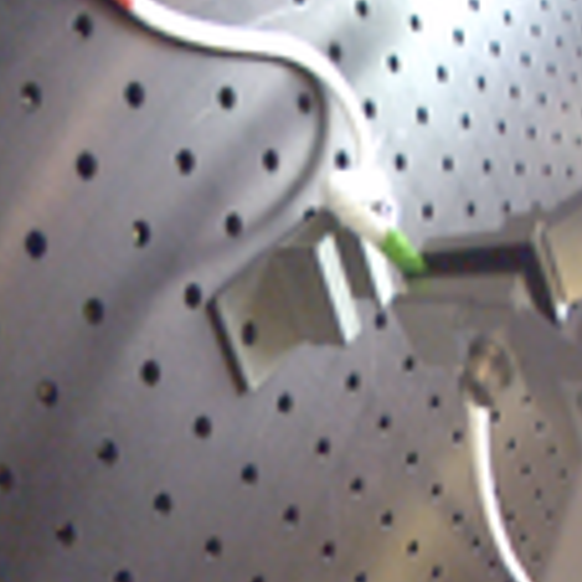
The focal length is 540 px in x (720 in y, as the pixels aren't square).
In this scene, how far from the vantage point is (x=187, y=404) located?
0.603 ft

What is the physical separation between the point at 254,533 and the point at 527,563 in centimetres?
22.1

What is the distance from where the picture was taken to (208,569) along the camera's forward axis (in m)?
0.189

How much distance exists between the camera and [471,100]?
272mm

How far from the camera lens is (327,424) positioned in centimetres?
21.9

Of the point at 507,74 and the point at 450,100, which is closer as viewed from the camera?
the point at 450,100

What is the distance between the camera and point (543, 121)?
0.318 m

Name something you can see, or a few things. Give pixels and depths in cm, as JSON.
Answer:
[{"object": "fixture", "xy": [306, 306], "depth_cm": 19.4}]

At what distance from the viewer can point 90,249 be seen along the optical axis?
0.163 meters

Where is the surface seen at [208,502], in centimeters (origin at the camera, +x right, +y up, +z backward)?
(-3.0, -5.7, -18.9)

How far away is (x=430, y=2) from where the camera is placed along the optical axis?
0.828 ft

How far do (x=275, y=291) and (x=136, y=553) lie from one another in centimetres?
8.7

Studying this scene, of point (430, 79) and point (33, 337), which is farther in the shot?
point (430, 79)

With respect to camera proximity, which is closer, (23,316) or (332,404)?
(23,316)

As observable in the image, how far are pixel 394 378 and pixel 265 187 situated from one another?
90 mm

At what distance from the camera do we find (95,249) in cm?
16.5

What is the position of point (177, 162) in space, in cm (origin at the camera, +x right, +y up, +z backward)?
(-4.0, 3.4, -18.7)

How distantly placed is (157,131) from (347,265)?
0.259 ft
